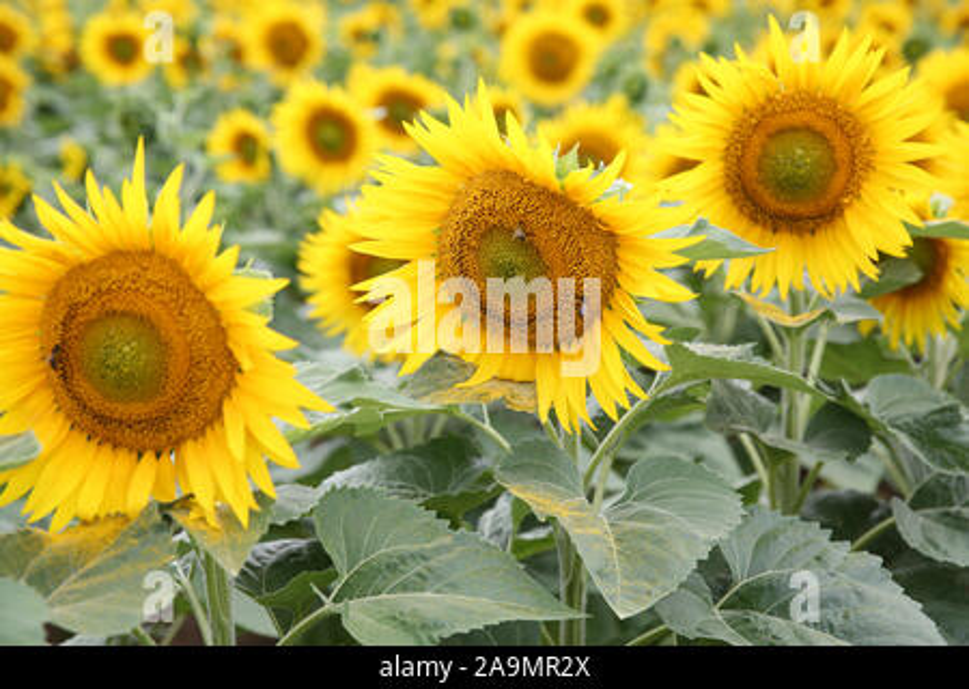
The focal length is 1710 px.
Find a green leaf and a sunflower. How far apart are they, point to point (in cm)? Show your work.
Green leaf: pixel (782, 586), depth ≈ 90.4 cm
Sunflower: pixel (511, 242), depth ≈ 87.6 cm
Offset in the image plane ≈ 23.1 cm
Depth offset = 90.4 - 87.6 = 2.8 cm
Total distance = √(offset in the image plane² + depth offset²) = √(23.1² + 2.8²) = 23.3 cm
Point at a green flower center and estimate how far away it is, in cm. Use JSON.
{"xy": [123, 358], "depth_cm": 81.5}
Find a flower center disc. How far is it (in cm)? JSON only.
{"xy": [136, 352], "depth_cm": 81.6}
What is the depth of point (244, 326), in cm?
80.1
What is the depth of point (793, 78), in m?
0.998
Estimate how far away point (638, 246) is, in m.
0.863
